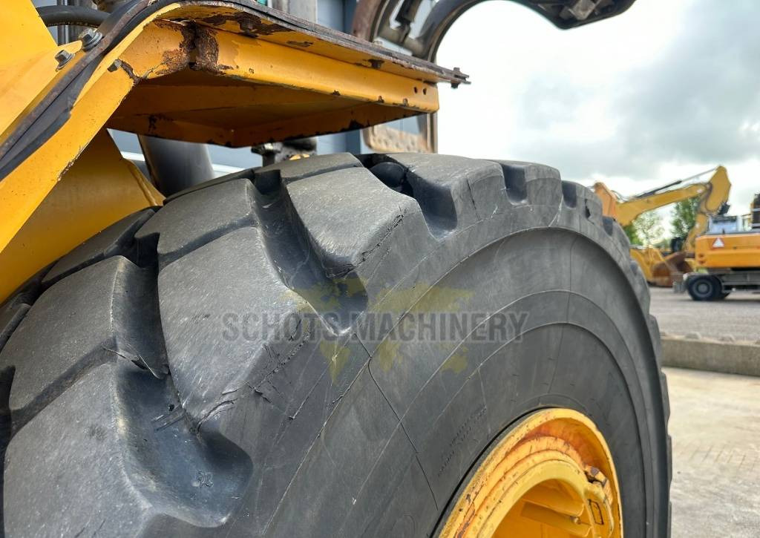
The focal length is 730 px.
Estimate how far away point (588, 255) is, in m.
1.943
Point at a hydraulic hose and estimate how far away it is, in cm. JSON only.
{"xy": [71, 16], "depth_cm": 176.8}
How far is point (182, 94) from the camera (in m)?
1.733
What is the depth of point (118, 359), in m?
1.193
